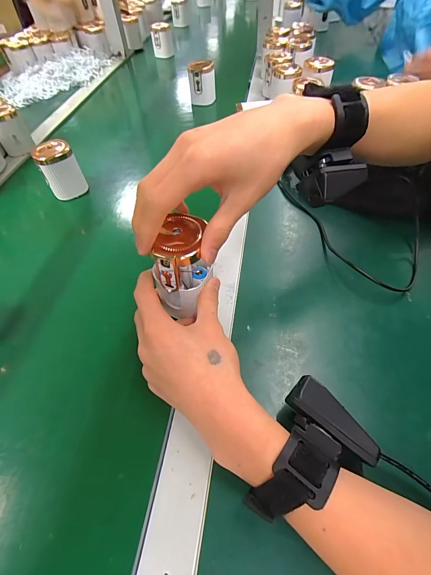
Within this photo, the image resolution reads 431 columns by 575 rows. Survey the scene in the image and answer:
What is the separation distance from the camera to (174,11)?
1041 millimetres

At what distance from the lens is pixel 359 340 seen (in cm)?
30.1

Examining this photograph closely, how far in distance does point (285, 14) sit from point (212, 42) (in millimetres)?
471

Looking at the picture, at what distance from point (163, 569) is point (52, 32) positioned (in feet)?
3.839

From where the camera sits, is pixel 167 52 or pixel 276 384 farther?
pixel 167 52

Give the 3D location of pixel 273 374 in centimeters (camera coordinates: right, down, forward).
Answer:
(5.6, 8.5, 28.3)

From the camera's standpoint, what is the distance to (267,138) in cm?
21.2

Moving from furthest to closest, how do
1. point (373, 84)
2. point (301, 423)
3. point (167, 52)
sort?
1. point (167, 52)
2. point (373, 84)
3. point (301, 423)

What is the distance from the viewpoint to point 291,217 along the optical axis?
16.46 inches

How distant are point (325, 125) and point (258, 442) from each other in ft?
0.786

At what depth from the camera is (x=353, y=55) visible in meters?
0.825

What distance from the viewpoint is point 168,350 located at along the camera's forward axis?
0.229 meters

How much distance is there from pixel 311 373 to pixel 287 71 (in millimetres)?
575

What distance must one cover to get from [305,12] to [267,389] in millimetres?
1136

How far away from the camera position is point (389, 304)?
1.074 ft

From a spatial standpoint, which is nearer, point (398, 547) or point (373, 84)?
point (398, 547)

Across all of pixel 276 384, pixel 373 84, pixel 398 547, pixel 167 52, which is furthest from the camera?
pixel 167 52

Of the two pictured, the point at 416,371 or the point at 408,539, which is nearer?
the point at 408,539

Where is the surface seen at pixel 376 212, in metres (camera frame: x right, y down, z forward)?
(0.222, -0.103, 0.399)

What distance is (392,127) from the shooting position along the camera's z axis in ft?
0.867

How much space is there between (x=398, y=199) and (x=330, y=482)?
0.363 meters

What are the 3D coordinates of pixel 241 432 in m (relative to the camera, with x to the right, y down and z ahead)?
(0.017, 0.099, 0.197)

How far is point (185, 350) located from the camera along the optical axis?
22.7 centimetres
